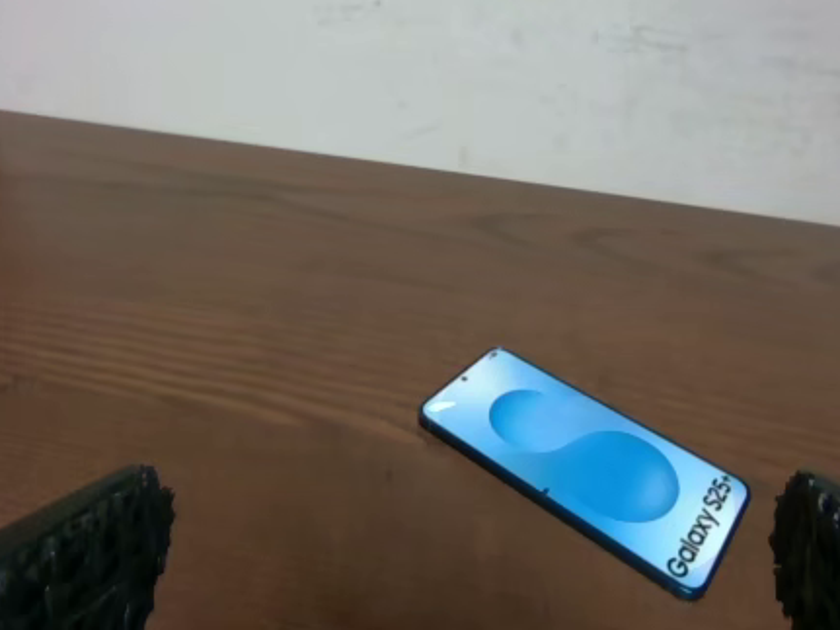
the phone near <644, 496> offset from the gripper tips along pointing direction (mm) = 150
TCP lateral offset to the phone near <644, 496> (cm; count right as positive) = 8
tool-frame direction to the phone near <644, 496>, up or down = down
